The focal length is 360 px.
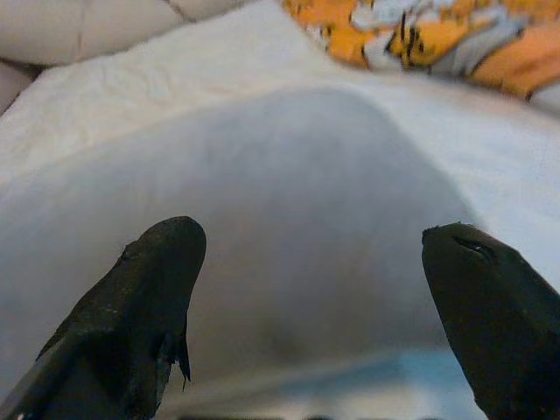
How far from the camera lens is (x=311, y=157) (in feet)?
0.656

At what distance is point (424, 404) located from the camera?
242 mm

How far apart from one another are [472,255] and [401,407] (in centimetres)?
21.2

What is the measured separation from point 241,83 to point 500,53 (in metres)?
0.401

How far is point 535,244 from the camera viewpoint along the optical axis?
0.304 metres

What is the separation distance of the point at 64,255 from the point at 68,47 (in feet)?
3.194

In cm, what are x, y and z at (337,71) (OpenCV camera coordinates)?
(9.1, -22.5, 58.1)

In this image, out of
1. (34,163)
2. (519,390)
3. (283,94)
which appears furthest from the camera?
(34,163)

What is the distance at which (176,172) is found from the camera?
20.9cm

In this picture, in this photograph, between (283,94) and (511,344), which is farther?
(283,94)

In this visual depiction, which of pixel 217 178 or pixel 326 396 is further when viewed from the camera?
pixel 326 396

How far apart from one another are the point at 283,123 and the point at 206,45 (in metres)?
0.702

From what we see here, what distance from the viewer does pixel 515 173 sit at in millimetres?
357

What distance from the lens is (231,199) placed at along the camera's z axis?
0.636ft

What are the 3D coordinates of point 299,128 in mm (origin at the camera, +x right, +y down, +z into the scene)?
(11, -49, 213)

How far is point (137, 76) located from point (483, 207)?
0.745 meters

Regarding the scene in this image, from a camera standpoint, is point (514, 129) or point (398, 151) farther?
point (514, 129)

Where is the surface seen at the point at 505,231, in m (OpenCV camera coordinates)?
(0.199, 0.019, 0.319)

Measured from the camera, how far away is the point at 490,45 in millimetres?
418

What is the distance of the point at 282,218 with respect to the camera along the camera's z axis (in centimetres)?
18.6

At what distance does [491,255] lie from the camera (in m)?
0.075

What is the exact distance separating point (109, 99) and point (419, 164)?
72.4 cm

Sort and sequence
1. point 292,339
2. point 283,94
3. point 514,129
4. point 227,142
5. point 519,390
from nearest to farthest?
1. point 519,390
2. point 292,339
3. point 227,142
4. point 283,94
5. point 514,129
